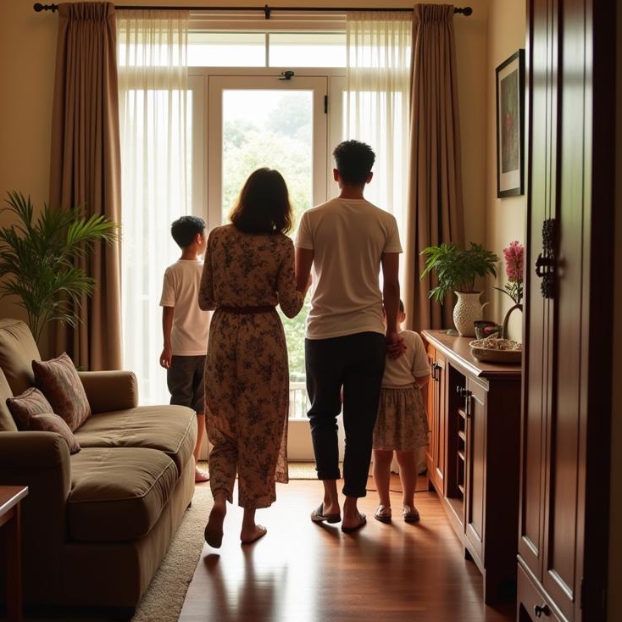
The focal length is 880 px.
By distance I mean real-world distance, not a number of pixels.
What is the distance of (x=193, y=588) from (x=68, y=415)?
3.39 ft

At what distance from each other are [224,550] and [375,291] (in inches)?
50.5

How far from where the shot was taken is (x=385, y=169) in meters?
5.23

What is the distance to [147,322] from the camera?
5.21m

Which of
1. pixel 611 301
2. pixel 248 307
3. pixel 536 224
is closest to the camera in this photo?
pixel 611 301

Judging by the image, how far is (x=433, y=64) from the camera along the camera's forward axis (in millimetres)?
5129

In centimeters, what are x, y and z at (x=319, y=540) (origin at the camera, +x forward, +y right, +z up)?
(393, 3, -102)

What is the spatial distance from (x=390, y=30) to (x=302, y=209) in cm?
116

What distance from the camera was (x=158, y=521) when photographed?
3354 millimetres

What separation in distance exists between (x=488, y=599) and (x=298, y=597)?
69cm

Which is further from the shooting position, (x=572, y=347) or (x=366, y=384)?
(x=366, y=384)

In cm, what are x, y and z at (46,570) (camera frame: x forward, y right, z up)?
(298, -90, -89)

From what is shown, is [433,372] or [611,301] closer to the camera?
[611,301]

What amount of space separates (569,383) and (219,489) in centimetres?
172

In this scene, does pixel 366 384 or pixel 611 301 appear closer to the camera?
pixel 611 301

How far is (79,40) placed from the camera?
500 cm

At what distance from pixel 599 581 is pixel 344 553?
162cm

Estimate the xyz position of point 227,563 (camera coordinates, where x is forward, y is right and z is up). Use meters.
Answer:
(3.62, -0.34, -1.04)

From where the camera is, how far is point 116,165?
5039 millimetres

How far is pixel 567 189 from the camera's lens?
247cm

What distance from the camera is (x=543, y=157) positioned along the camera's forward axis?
2.70 meters

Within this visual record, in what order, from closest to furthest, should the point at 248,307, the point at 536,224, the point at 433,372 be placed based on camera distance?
the point at 536,224
the point at 248,307
the point at 433,372

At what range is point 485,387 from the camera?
325 centimetres
